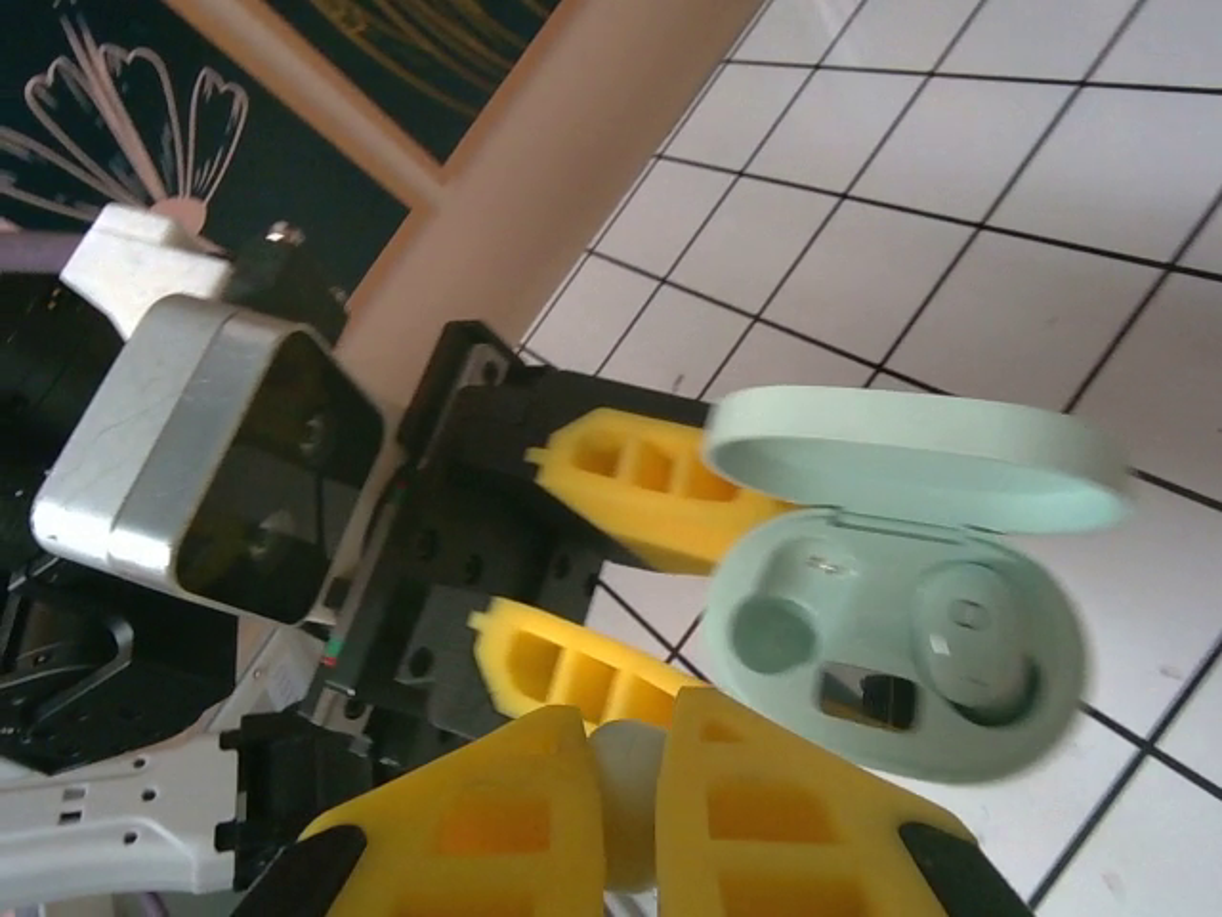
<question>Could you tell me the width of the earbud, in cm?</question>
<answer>I'd put it at 1.5 cm.</answer>
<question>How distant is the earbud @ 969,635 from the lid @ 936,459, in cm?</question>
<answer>My estimate is 3.4 cm.</answer>
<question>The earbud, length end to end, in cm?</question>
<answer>I make the earbud about 2.4 cm.</answer>
